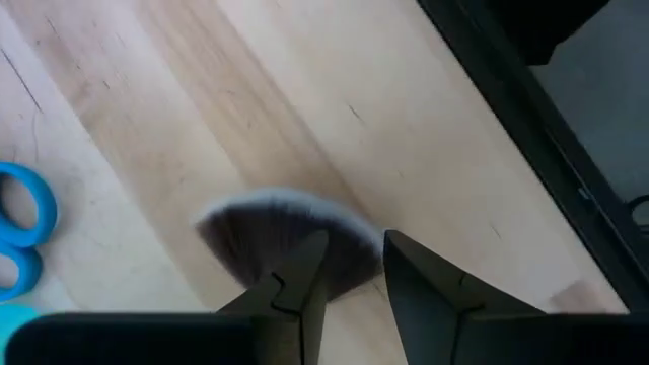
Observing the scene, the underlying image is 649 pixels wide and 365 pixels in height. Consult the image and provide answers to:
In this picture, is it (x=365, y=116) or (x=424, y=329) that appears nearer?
(x=424, y=329)

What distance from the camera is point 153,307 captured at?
0.447 feet

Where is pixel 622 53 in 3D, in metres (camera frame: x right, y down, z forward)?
(0.108, -0.049, 0.119)

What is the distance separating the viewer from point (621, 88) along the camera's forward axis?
0.121 m

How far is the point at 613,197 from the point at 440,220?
6.7 cm

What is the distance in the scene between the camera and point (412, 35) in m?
0.129

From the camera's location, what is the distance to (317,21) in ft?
0.430

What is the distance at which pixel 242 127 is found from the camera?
0.133m

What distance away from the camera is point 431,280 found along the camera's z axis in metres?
0.070

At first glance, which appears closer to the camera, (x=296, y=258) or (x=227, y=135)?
(x=296, y=258)

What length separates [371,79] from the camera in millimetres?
131

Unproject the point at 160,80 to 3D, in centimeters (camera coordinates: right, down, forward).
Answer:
(-6.9, -4.4, 13.5)

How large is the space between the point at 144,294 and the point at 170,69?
94mm

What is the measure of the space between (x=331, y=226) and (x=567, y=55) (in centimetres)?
11.1

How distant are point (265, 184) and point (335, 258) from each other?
4.1 cm

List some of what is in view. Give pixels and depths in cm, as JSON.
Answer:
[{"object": "brush", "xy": [289, 238], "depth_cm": 12.8}]

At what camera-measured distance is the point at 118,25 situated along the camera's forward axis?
135 mm
